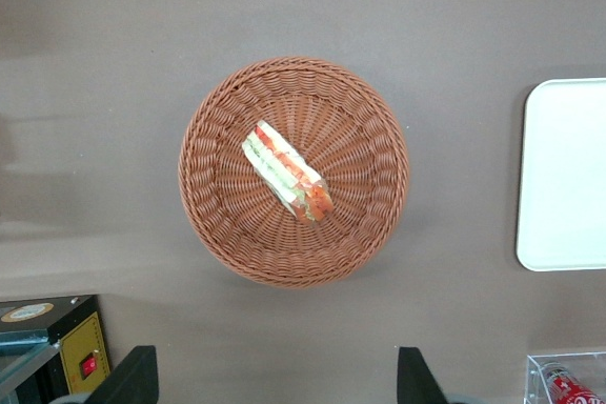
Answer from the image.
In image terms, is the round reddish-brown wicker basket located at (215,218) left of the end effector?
yes

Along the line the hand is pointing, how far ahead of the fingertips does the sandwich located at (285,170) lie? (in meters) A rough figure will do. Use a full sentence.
To be level with the sandwich located at (285,170), the gripper must still advance 0.31 meters.

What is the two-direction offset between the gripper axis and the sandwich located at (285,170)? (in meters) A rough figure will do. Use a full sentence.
The sideways and vertical offset from the gripper's axis to the sandwich located at (285,170) is 0.01 meters to the left and 0.06 meters up.

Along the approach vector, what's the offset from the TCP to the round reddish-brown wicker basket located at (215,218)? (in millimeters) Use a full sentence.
Looking down the gripper's axis, the fingertips are behind the round reddish-brown wicker basket located at (215,218) by 402 millimeters.

